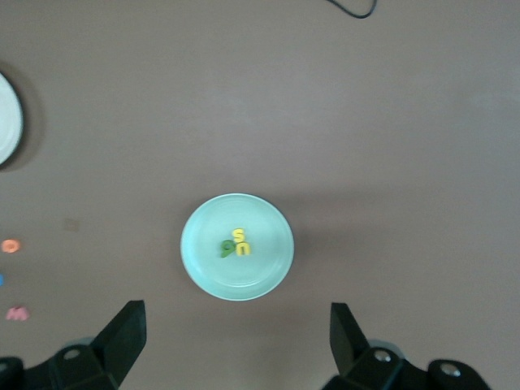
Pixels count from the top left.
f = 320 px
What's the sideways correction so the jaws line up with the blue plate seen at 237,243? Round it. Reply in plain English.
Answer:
Measured left/right from the fingertips, the blue plate seen at 237,243 sits 3 cm to the left.
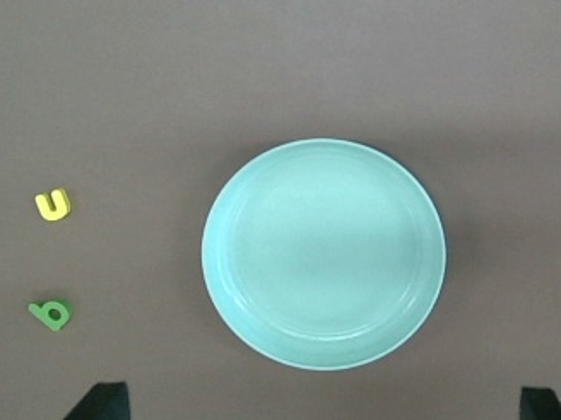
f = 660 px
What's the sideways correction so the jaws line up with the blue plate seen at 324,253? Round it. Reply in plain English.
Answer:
Measured left/right from the fingertips, the blue plate seen at 324,253 sits 3 cm to the left.
